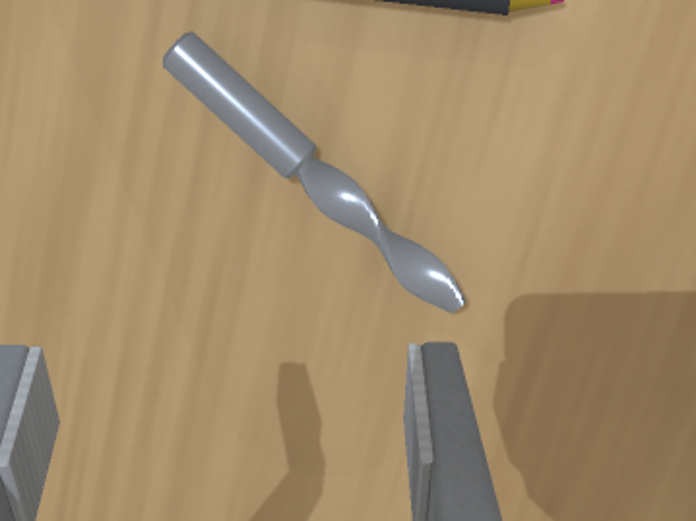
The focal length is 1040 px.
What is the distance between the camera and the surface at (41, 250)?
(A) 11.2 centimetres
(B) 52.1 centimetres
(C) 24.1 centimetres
C
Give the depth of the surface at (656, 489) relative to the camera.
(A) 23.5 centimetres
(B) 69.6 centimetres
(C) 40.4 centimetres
A
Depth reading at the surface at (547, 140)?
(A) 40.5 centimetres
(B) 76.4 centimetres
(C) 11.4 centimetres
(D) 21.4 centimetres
D
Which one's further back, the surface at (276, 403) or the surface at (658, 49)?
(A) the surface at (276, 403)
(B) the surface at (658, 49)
A
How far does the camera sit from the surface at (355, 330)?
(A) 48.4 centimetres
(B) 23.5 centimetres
B
